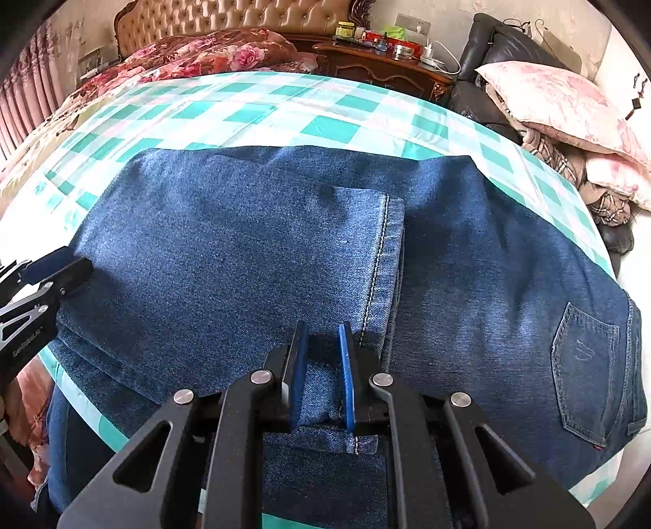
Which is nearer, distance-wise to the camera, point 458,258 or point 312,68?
point 458,258

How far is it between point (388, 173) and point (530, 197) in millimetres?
234

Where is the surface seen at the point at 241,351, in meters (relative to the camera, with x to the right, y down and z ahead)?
(-0.044, 0.042, 0.118)

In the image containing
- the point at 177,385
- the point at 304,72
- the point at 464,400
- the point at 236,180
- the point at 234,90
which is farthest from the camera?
the point at 304,72

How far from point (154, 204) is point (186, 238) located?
0.057 meters

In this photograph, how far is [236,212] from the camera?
0.159 metres

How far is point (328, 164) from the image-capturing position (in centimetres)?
18.5

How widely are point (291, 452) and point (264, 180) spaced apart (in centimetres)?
17.5

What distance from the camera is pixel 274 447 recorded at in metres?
0.096

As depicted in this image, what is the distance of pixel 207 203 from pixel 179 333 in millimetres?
94

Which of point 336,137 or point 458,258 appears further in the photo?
point 336,137

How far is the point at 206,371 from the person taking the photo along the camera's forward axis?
110mm

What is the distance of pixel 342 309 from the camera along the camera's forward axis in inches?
5.24

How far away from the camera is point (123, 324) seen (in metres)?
0.114

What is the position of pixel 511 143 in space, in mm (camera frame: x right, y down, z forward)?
(363, -250, 349)

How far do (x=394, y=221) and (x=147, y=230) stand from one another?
17.3cm

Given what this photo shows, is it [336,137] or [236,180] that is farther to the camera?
[336,137]

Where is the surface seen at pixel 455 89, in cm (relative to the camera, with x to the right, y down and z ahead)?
(47.1, -66.5, 65.8)

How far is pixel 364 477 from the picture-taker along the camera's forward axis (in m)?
0.091

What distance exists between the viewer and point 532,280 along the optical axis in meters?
0.154

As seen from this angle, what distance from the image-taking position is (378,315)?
0.417ft

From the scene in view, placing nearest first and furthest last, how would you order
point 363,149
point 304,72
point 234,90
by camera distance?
point 363,149 → point 234,90 → point 304,72

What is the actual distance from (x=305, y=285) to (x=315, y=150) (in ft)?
0.394
